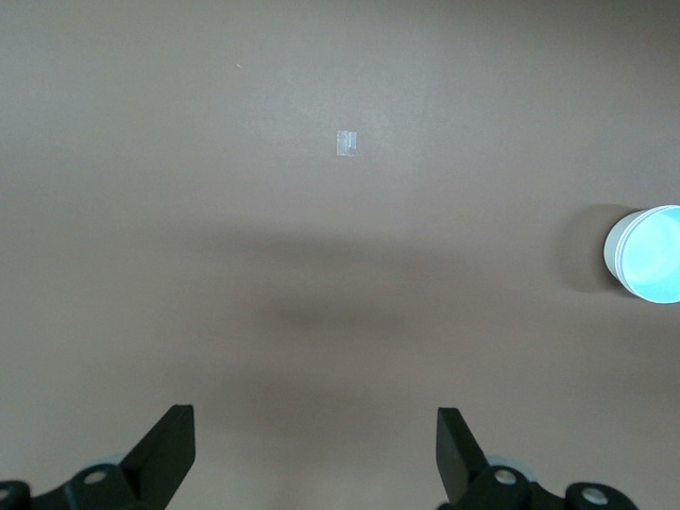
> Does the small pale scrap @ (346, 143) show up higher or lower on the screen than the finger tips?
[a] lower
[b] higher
b
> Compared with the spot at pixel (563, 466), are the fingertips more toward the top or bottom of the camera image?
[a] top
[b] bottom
a
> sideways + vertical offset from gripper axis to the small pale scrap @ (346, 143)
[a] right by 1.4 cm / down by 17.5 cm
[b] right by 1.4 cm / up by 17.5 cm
b
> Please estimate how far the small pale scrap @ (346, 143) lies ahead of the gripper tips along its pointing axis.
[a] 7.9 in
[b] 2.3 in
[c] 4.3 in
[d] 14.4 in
d
